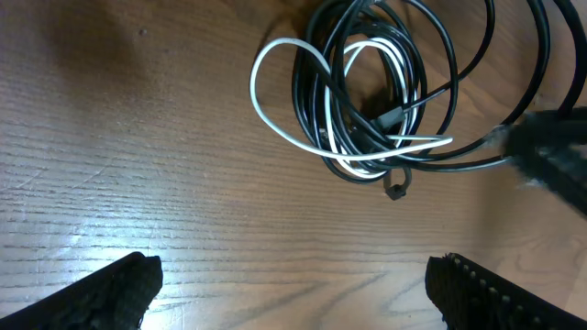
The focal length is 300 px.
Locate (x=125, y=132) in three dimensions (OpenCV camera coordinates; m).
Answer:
(-0.088, -0.017, 0.154)

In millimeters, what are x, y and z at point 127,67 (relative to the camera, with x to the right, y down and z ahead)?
(-83, -49, 147)

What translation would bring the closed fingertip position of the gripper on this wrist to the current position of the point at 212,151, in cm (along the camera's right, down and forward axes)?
(-4.9, -4.2, 8.5)

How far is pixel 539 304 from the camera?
0.209 ft

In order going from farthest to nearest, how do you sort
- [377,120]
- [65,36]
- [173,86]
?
[377,120]
[173,86]
[65,36]

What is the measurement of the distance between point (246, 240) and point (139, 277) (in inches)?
4.77

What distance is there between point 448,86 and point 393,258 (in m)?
0.173

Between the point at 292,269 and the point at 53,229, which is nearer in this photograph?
the point at 53,229

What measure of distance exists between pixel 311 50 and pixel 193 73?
68 mm

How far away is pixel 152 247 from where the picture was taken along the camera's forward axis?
17.7 cm

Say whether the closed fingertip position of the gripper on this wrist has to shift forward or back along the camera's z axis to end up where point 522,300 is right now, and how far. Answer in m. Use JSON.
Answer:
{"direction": "back", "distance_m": 0.031}

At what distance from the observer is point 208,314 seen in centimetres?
20.9

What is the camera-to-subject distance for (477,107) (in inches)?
12.28

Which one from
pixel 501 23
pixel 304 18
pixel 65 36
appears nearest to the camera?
pixel 65 36

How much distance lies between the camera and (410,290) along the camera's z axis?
33.8 centimetres

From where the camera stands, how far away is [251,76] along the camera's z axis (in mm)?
179

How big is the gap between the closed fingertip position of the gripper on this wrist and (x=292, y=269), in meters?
0.151

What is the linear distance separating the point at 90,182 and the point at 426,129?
0.264m

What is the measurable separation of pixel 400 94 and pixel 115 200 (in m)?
0.205

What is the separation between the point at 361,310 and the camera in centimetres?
30.0

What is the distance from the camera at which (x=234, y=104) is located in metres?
0.179

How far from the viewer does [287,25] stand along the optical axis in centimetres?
18.3

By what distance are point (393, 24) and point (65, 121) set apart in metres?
0.218

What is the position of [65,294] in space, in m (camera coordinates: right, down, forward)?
(-0.051, 0.029, 0.065)

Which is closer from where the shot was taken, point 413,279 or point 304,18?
point 304,18

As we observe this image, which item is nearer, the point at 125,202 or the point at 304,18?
the point at 125,202

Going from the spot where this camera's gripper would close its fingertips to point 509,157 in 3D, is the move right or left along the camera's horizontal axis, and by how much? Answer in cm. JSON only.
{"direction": "right", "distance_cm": 10.6}
